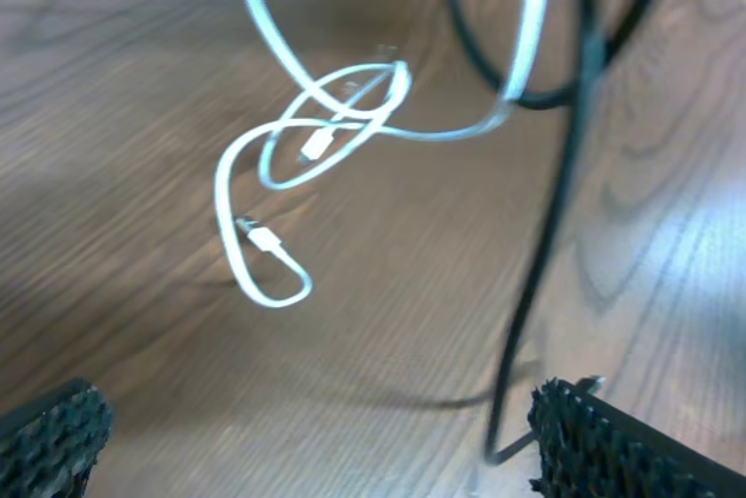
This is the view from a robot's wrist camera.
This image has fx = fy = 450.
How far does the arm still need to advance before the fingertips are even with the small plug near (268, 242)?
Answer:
Approx. 202 millimeters.
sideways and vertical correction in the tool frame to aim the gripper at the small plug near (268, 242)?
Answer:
36 millimeters to the left, 57 millimeters down.
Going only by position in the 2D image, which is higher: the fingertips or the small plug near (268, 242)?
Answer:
The small plug near (268, 242).
